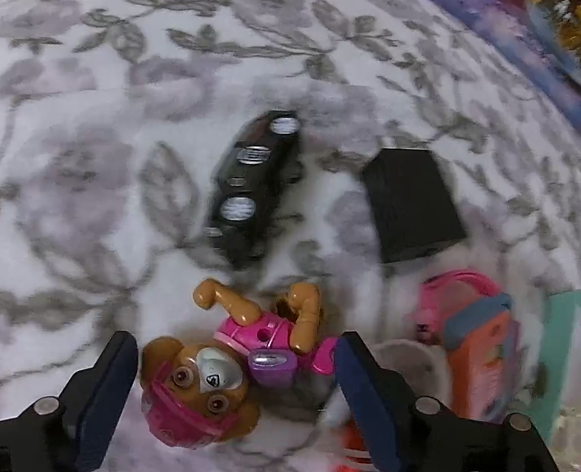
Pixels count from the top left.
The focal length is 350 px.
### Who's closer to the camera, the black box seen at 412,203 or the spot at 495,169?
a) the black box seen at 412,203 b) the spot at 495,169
a

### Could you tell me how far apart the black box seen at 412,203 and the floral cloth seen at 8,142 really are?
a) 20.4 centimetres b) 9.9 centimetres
a

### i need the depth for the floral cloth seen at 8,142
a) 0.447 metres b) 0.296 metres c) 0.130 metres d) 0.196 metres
c

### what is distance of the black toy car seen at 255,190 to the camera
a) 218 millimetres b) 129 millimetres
b

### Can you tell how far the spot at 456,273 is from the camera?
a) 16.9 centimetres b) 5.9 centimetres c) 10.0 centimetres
a

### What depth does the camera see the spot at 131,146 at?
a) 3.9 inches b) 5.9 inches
b

